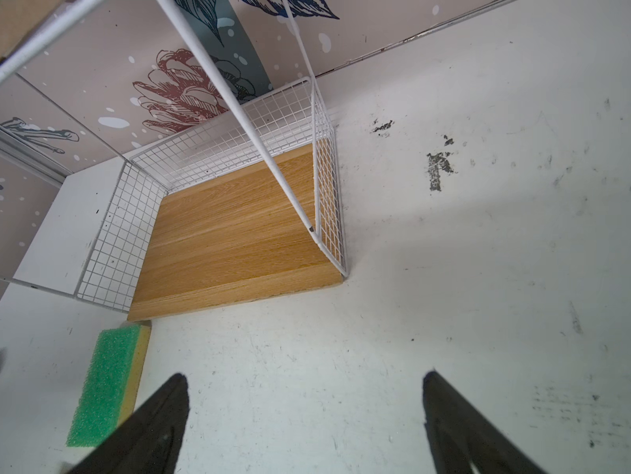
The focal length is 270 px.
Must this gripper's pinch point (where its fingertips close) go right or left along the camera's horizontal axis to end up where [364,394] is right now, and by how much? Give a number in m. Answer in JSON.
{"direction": "right", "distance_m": 0.045}

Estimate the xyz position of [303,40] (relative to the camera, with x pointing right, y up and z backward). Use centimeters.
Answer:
(-1.9, 29.8, -42.7)

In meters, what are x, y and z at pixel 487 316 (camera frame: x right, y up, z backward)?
(0.136, -0.059, -0.218)

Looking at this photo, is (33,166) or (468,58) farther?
(33,166)

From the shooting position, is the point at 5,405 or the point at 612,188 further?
the point at 5,405

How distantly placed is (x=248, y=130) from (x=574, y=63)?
35.9cm

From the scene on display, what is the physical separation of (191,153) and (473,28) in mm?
469

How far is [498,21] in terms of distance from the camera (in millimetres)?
342

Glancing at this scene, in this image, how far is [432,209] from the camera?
270 millimetres

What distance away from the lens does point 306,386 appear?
0.244m

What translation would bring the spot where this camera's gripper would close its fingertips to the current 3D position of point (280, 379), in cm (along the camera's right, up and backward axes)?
(-2.9, -7.7, -15.9)

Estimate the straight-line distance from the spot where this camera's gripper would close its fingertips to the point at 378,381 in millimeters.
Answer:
156

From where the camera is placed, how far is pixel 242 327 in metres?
0.291

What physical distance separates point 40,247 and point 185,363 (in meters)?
0.521

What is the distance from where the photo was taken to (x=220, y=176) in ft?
1.306

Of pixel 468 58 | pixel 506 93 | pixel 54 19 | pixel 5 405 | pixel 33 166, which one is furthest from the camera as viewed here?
pixel 33 166

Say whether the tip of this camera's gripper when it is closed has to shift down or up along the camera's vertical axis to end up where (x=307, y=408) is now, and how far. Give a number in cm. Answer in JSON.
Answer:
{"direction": "down", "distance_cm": 9.2}

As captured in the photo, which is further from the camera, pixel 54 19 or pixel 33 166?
pixel 33 166

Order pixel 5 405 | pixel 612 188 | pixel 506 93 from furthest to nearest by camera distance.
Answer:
pixel 5 405
pixel 506 93
pixel 612 188

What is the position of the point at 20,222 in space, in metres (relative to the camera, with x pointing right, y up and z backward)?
(-0.711, 0.034, -0.610)

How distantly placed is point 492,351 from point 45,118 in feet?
2.848

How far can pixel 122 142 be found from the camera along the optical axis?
60.1 cm

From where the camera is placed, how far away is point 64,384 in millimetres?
351

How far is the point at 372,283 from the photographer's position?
0.854 ft

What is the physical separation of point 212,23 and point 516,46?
1.384ft

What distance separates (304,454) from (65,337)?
0.407m

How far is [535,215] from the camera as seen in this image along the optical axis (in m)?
0.235
